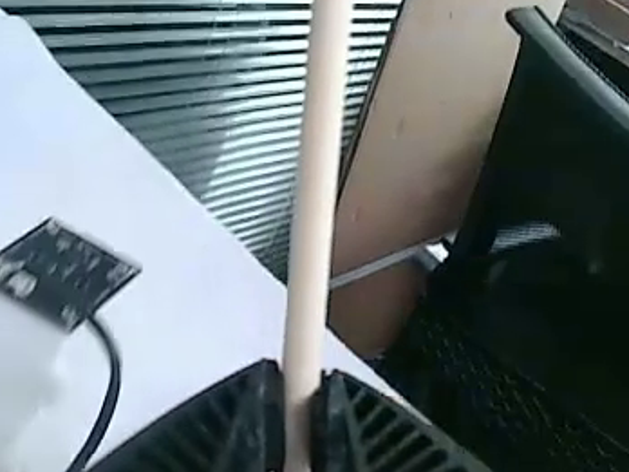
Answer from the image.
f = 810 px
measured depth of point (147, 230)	56 cm
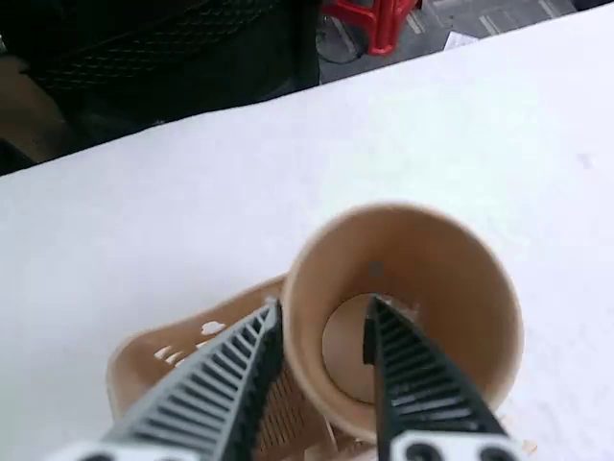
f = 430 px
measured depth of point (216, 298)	34 cm
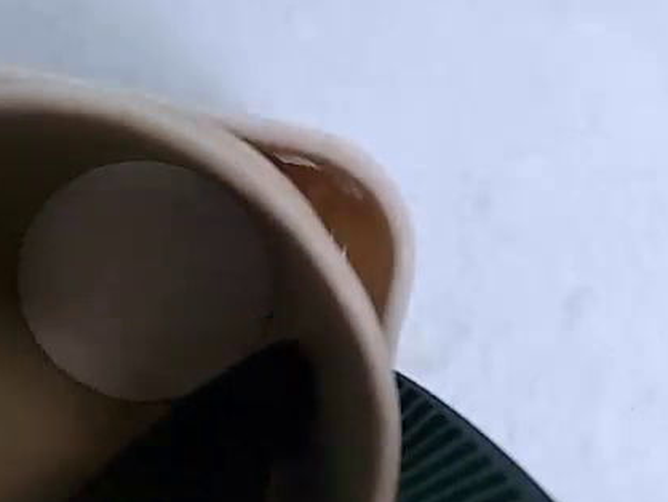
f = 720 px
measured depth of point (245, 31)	26 cm
